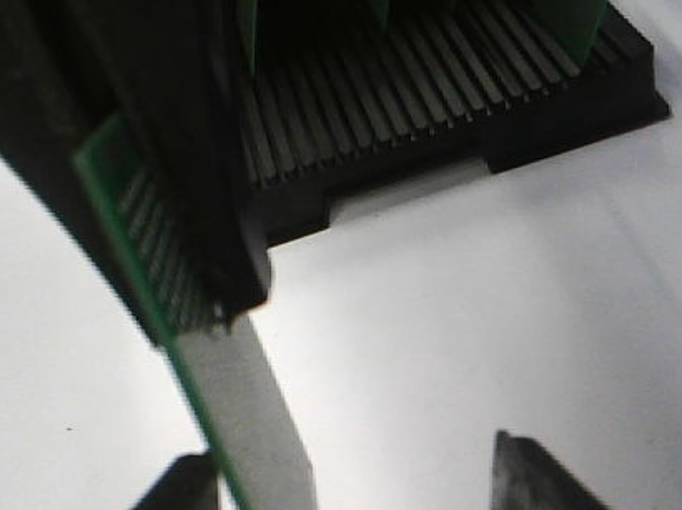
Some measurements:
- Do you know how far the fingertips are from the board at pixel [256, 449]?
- 0.7 inches
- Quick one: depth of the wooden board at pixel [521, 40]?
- I don't see any wooden board in this image.
